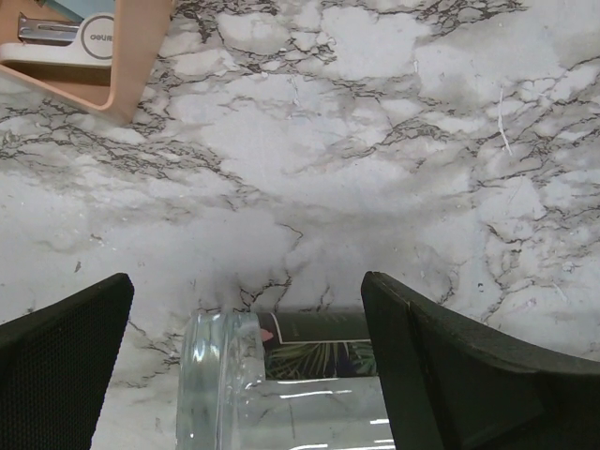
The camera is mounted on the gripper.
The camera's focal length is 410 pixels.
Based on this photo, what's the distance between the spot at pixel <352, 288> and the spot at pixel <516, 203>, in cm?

My estimate is 11.7 centimeters.

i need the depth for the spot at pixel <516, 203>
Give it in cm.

The depth is 26.4 centimeters.

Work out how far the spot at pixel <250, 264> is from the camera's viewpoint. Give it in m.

0.234 meters or so.

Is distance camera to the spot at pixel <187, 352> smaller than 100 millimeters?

nope

